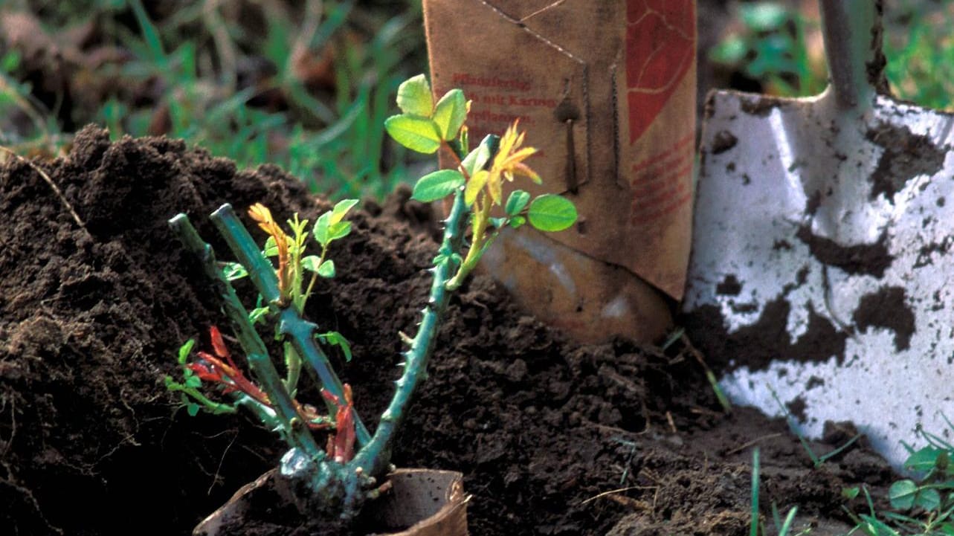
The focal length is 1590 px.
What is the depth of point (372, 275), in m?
1.006
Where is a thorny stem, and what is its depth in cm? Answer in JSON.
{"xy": [419, 346], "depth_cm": 80.7}
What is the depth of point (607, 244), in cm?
104.1
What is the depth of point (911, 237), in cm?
103.3
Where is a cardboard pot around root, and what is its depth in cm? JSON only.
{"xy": [384, 515], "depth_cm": 80.9}
